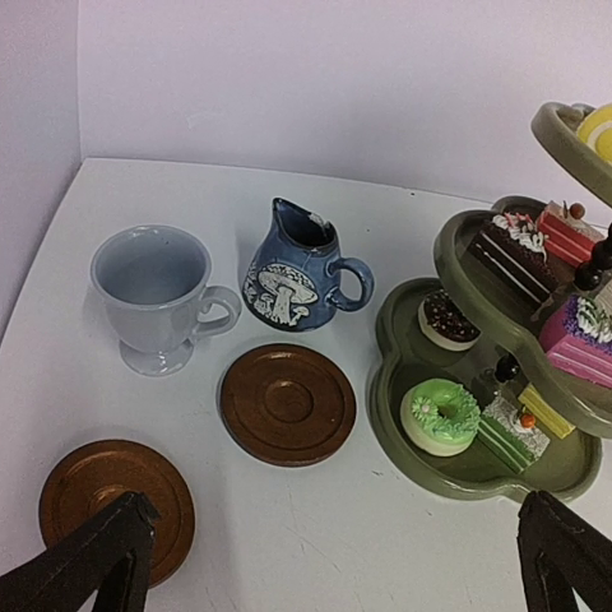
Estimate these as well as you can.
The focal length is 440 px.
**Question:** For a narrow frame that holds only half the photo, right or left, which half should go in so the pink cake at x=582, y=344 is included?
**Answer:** right

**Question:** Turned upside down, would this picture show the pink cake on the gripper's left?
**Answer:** yes

